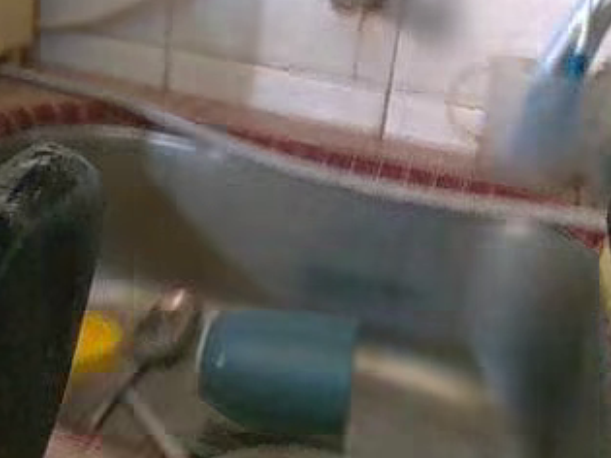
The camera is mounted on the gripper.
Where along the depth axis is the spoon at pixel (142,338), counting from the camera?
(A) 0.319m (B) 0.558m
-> (B) 0.558m
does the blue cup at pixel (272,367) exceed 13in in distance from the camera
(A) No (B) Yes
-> (B) Yes
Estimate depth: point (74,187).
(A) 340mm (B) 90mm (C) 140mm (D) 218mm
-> (B) 90mm
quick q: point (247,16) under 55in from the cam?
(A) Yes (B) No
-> (A) Yes
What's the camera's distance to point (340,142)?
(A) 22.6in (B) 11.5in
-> (A) 22.6in
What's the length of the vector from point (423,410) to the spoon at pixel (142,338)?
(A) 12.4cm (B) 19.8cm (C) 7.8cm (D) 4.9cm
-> (B) 19.8cm
